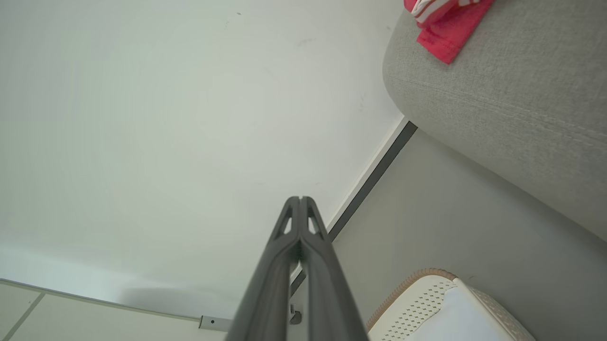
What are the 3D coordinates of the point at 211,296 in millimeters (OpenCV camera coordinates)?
(-422, 495, 1061)

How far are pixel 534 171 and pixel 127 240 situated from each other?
1075 mm

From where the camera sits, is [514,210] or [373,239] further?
[373,239]

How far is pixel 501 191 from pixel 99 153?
1017 millimetres

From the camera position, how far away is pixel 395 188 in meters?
0.738

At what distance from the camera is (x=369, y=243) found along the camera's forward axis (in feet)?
2.512

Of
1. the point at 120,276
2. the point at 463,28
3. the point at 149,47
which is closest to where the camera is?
the point at 463,28

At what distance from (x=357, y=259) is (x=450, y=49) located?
687mm

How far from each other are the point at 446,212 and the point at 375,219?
0.249m

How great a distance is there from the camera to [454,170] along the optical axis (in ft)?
1.870

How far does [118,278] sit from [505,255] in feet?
4.157

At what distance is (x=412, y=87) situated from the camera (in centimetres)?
31.3

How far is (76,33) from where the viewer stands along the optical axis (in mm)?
497

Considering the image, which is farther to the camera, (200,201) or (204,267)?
(204,267)

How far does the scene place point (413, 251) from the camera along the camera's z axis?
60.1 cm

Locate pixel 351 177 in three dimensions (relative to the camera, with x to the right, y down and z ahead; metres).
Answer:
(0.167, -0.041, 0.807)

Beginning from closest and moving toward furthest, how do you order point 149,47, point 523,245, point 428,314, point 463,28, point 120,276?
point 463,28 < point 523,245 < point 428,314 < point 149,47 < point 120,276

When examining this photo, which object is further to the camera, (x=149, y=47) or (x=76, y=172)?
(x=76, y=172)

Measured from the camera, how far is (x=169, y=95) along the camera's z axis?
599 millimetres

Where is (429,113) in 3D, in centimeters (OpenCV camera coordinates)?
(16.9, -10.1, 30.5)

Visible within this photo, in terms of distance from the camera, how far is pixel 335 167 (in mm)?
778

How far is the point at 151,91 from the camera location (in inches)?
23.11

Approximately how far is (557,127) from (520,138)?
0.033 metres
